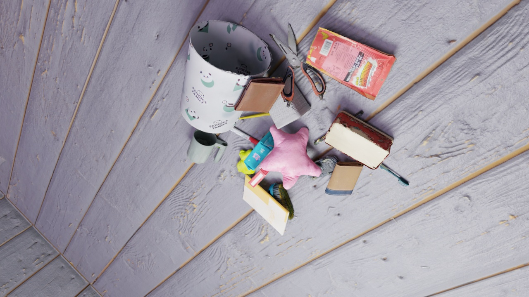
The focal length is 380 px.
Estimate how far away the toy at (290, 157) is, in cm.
111.4
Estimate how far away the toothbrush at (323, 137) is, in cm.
108.2
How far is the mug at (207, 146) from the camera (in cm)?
133.9
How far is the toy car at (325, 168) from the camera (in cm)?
115.9
